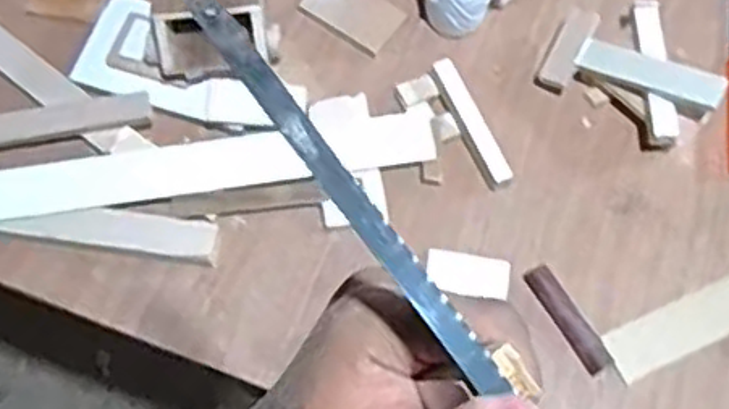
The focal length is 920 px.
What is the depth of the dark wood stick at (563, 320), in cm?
76.6
